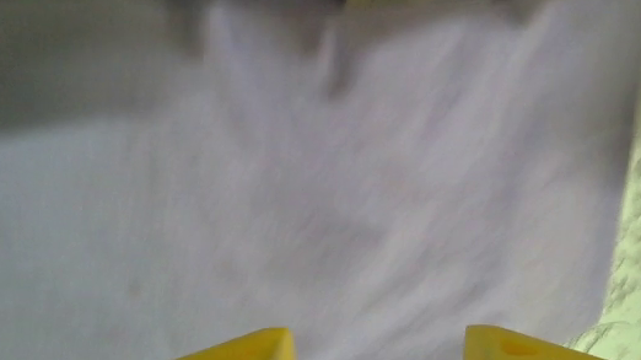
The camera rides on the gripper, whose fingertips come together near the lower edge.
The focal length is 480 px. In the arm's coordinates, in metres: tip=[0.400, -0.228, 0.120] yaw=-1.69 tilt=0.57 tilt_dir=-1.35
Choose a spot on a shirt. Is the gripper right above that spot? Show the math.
Shirt: at (344, 184)
Where the gripper would land: (234, 203)
Offset right in the image ≈ 0.047 m
Offset up in the image ≈ -0.001 m
Image right, in the arm's axes = (cos(yaw), sin(yaw)) = (cos(-1.69), sin(-1.69)) = (-0.119, -0.993)
Image up, in the arm's axes = (-sin(yaw), cos(yaw)) = (0.993, -0.119)
Move = offset right · image right + offset up · image up = 0.047 · (-0.119, -0.993) + (-0.001) · (0.993, -0.119) = (-0.007, -0.047) m
Goal = tip + move = (0.400, -0.228) + (-0.007, -0.047) = (0.393, -0.275) m
Distance to move = √((-0.007)² + (-0.047)²) = 0.048 m
Lined up (within 0.02 m)? 0.048 ≥ 0.02, so no
